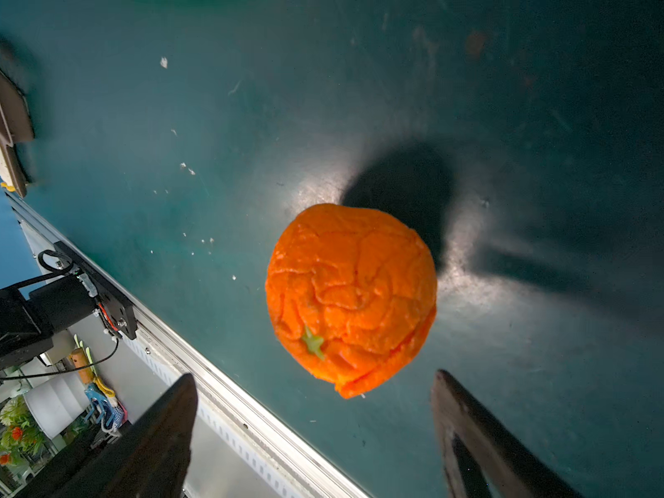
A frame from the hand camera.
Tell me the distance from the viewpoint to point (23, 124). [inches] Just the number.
11.4

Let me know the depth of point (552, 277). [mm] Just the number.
112

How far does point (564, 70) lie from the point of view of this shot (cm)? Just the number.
8.7

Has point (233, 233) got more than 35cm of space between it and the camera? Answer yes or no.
No.

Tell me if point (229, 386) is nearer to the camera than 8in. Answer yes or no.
No.

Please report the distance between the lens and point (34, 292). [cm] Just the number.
33.5

